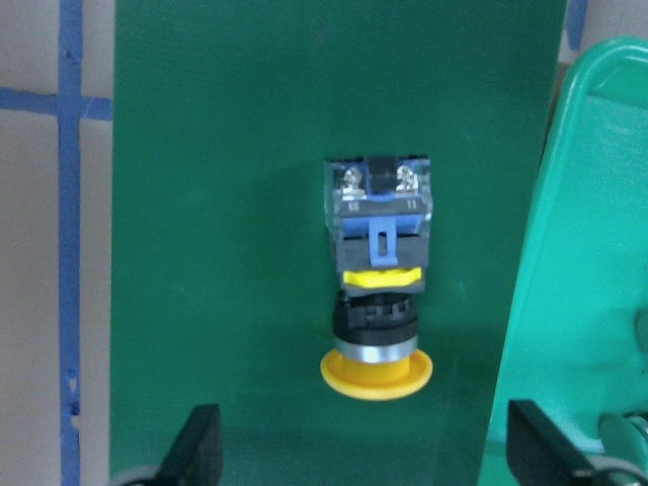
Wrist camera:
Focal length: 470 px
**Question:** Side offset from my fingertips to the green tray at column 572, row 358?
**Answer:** 5.0 inches right, approximately.

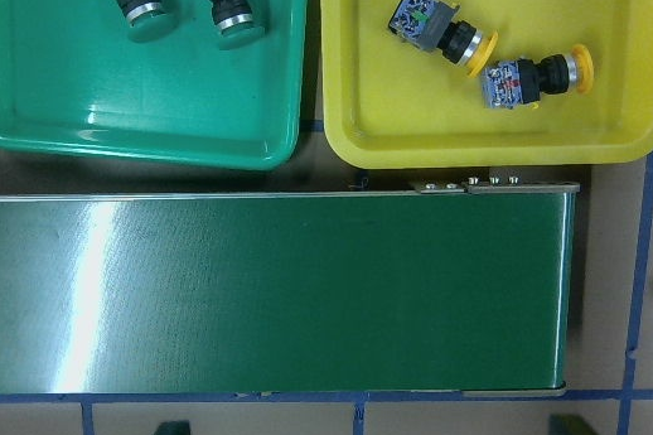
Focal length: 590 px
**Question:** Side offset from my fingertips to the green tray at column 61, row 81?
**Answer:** 8.7 inches left, approximately.

